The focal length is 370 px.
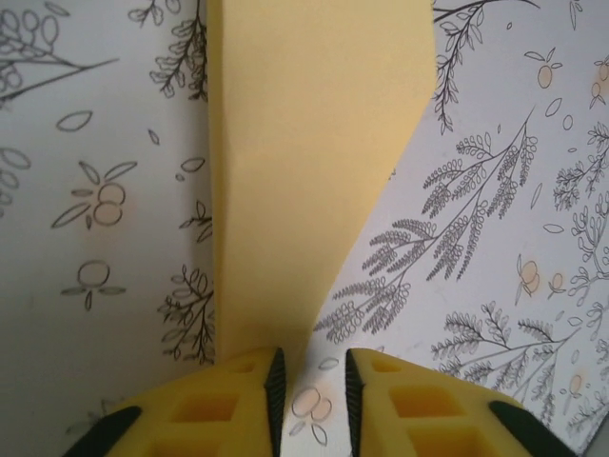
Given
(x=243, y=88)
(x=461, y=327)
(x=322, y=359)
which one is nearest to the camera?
(x=243, y=88)

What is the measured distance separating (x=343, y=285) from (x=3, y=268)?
0.08 meters

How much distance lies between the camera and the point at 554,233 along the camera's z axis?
0.15 meters

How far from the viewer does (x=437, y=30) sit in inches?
4.36

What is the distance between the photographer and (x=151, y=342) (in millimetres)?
83

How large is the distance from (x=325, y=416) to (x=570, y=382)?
130 millimetres

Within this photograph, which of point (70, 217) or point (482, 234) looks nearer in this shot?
point (70, 217)

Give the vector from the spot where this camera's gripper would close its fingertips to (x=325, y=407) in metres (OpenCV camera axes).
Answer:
(0.003, 0.017, 0.013)

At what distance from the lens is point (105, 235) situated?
7.7 centimetres

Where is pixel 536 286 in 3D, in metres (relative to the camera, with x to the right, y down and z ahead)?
(0.091, 0.023, 0.147)

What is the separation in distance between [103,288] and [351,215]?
56mm

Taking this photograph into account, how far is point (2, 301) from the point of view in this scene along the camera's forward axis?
0.07m

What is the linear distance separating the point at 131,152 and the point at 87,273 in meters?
0.03

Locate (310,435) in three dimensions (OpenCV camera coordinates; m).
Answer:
(0.001, 0.059, 0.105)

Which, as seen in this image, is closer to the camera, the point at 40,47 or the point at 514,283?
the point at 40,47

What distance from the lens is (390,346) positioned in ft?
0.38

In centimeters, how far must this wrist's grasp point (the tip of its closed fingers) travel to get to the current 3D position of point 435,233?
5.7

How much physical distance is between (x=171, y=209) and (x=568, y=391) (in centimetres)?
18.8

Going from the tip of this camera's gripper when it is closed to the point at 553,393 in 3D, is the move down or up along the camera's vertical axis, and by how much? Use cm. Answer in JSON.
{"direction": "down", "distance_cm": 3.8}

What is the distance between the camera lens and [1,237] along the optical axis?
69 millimetres

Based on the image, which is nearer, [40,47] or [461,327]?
[40,47]

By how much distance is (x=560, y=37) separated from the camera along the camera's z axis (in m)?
0.14

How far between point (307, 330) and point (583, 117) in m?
0.14

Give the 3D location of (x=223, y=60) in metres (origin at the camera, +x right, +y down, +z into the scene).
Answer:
(-0.015, -0.030, 0.065)

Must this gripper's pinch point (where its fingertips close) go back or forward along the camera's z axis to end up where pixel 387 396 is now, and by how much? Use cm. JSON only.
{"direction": "back", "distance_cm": 2.7}

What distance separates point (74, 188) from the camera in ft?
0.24

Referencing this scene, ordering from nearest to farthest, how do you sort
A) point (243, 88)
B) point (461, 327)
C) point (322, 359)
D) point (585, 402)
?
point (243, 88), point (322, 359), point (461, 327), point (585, 402)
